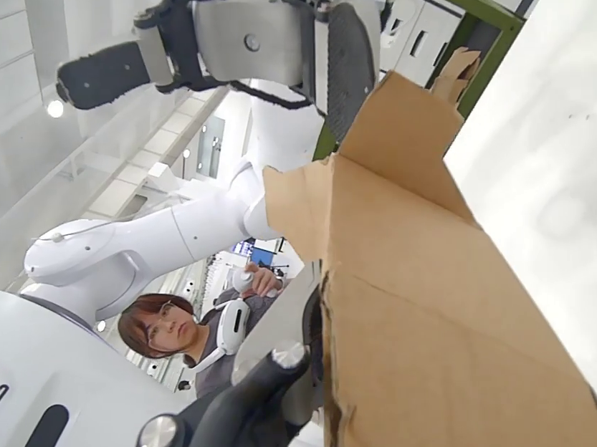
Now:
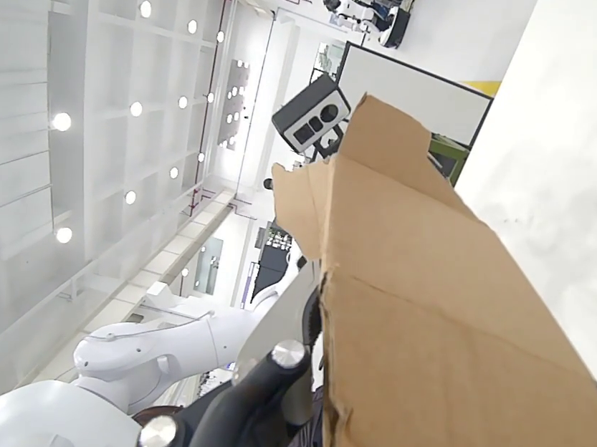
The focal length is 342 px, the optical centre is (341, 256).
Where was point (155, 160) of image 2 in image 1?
hidden
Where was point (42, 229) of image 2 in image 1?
[32, 102]
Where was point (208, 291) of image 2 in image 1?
[212, 174]
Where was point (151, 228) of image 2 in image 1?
[148, 103]
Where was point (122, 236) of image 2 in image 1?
[118, 110]
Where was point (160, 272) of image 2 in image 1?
[160, 152]
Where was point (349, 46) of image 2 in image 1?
out of view
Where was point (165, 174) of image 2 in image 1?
hidden
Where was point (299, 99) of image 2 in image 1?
out of view
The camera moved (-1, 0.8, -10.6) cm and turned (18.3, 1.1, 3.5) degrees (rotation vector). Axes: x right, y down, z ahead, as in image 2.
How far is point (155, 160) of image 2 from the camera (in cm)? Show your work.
Same point in image 1: hidden, so can't triangulate
Estimated depth ≈ 659.0 cm
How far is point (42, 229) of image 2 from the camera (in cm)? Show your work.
Same point in image 1: (32, 102)
Lens distortion: too large to triangulate
Estimated depth ≈ 470.1 cm
